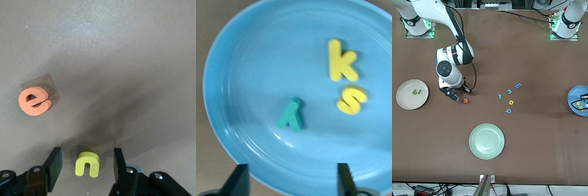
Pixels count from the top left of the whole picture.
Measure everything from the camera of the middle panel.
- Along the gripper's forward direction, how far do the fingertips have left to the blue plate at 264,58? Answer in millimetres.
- 41 millimetres from the fingertips.
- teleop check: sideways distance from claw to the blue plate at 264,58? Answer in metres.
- It's 0.027 metres to the left.
